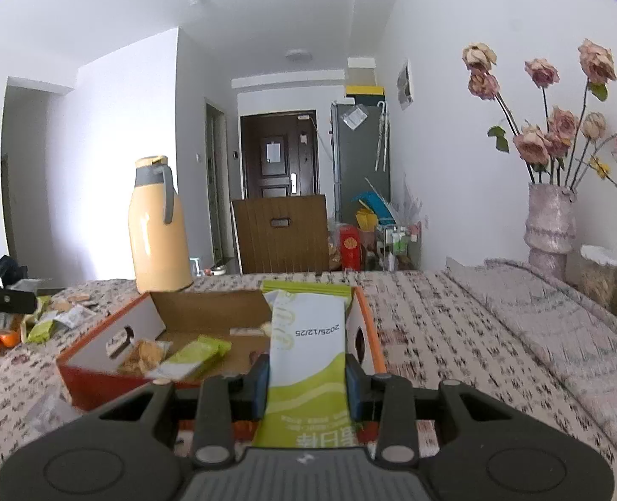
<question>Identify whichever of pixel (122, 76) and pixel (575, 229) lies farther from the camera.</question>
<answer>pixel (122, 76)</answer>
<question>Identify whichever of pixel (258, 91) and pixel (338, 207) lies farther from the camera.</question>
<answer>pixel (258, 91)</answer>
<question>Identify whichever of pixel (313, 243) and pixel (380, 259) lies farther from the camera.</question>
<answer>pixel (380, 259)</answer>
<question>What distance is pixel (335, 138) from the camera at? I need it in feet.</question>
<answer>10</answer>
